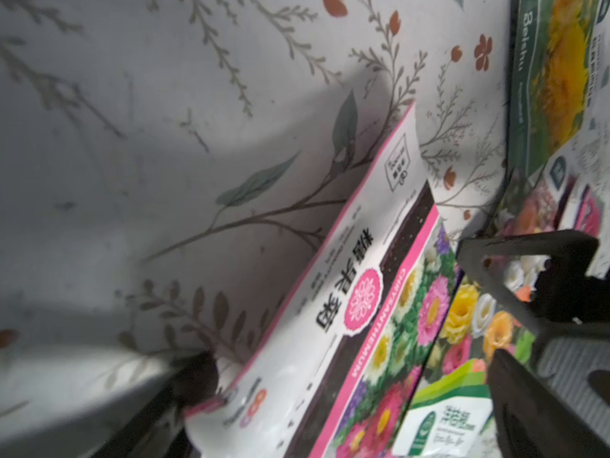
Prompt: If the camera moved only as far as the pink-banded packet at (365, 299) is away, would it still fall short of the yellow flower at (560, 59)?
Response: yes

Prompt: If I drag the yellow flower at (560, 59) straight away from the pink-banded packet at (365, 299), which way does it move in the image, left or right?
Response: right

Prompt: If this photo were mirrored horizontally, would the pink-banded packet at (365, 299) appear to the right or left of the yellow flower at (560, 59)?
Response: right

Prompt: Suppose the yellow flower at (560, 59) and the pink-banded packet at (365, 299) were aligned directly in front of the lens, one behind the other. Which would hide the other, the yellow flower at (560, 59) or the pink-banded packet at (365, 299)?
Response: the pink-banded packet

